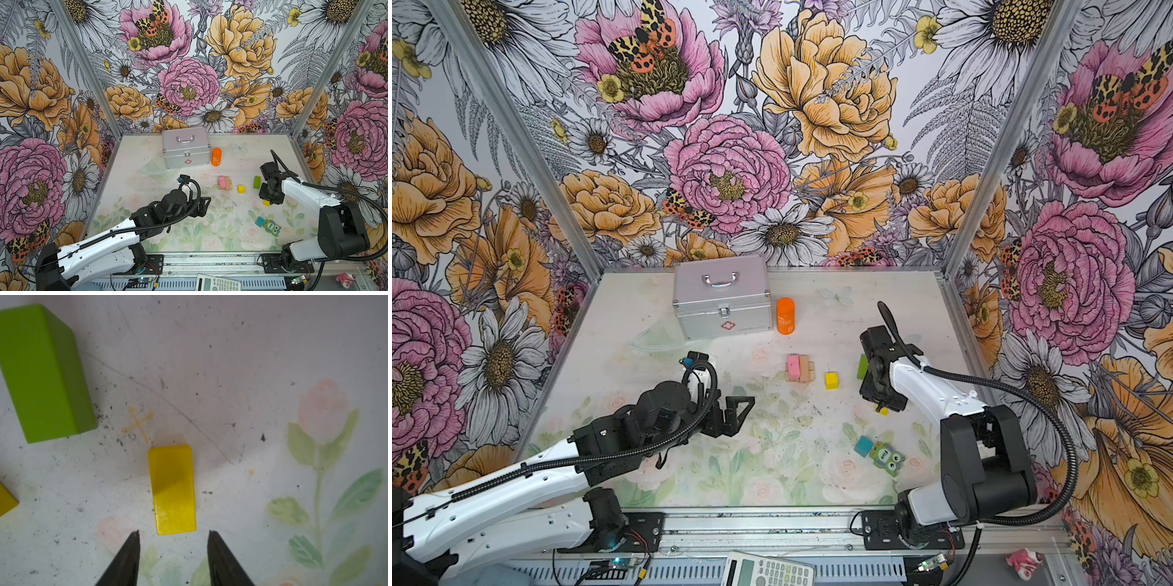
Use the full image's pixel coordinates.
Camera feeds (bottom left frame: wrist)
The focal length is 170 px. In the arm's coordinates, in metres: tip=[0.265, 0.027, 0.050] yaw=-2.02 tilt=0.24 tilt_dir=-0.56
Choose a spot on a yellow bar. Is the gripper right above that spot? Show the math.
Yellow bar: at (172, 490)
Where the gripper would land: (170, 512)
Error right in the picture ≈ 0.001 m
Error up in the picture ≈ 0.016 m
Picture right, in the arm's axes = (cos(yaw), sin(yaw)) = (cos(-2.02), sin(-2.02)) = (-0.434, -0.901)
Picture up, in the arm's axes = (-sin(yaw), cos(yaw)) = (0.901, -0.434)
Move = error right · picture right + error up · picture up = 0.001 · (-0.434, -0.901) + 0.016 · (0.901, -0.434) = (0.014, -0.008) m
Target = tip + move = (0.265, 0.027) + (0.014, -0.008) = (0.279, 0.019) m
Length of the move = √(0.014² + (-0.008)²) = 0.016 m
Lined up (within 0.02 m)? 0.016 < 0.02, so yes
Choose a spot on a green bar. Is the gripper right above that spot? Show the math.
Green bar: at (39, 374)
Where the gripper would land: (170, 512)
Error right in the picture ≈ -0.068 m
Error up in the picture ≈ 0.085 m
Picture right, in the arm's axes = (cos(yaw), sin(yaw)) = (cos(-2.02), sin(-2.02)) = (-0.434, -0.901)
Picture up, in the arm's axes = (-sin(yaw), cos(yaw)) = (0.901, -0.434)
Move = error right · picture right + error up · picture up = -0.068 · (-0.434, -0.901) + 0.085 · (0.901, -0.434) = (0.106, 0.024) m
Target = tip + move = (0.265, 0.027) + (0.106, 0.024) = (0.371, 0.051) m
Length of the move = √(0.106² + 0.024²) = 0.109 m
Lined up (within 0.02 m)? 0.109 ≥ 0.02, so no
